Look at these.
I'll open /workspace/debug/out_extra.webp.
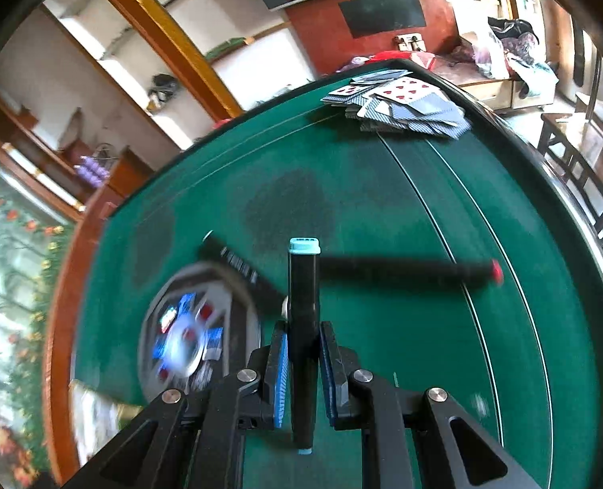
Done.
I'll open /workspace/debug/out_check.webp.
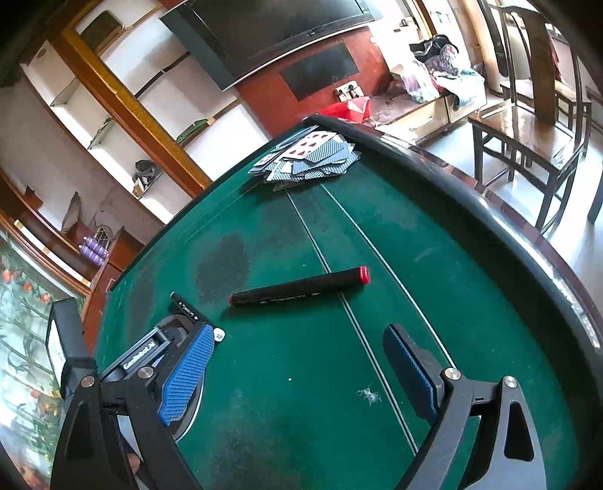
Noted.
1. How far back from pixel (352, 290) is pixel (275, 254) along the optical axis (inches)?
around 2.9 inches
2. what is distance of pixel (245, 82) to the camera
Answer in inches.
around 42.1 inches
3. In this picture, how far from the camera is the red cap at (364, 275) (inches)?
around 7.1 inches
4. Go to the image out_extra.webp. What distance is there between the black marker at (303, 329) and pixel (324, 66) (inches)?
around 59.6 inches
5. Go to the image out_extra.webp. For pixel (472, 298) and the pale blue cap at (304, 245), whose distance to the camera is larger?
pixel (472, 298)
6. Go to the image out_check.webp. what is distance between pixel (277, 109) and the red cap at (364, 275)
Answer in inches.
around 57.4 inches
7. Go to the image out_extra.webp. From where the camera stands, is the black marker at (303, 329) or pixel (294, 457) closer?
the black marker at (303, 329)
